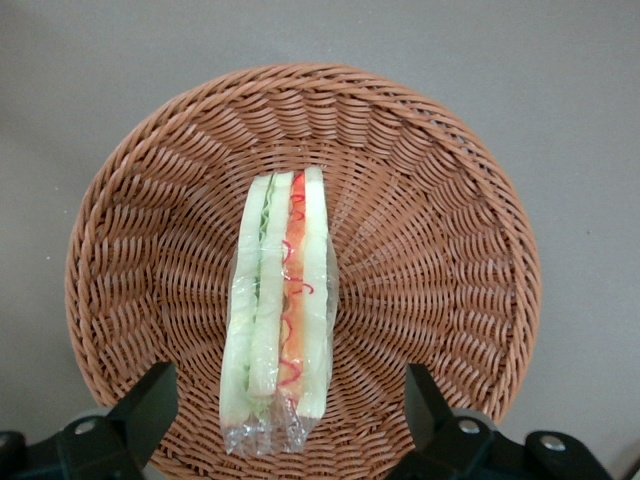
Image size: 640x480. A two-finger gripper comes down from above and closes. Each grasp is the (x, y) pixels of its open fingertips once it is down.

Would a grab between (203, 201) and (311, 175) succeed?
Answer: No

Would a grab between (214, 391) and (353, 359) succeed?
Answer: Yes

